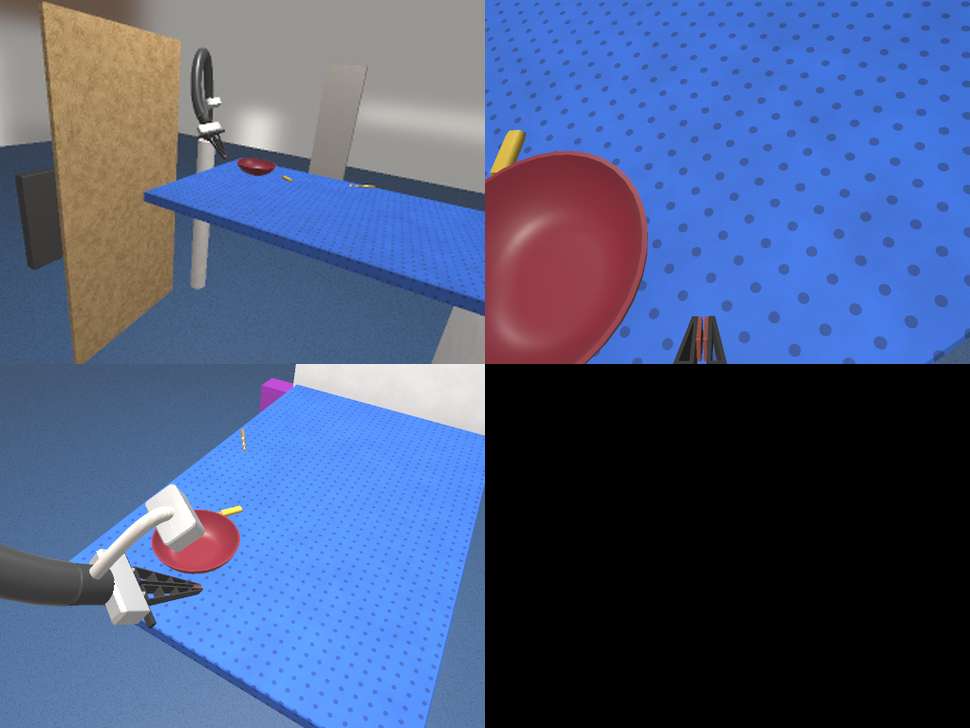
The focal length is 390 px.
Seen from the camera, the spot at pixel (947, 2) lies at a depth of 12.1 inches.
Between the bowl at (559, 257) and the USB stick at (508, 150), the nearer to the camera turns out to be the bowl.
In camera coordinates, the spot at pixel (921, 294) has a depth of 8.1 inches.
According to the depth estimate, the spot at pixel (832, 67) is 11.7 inches from the camera.
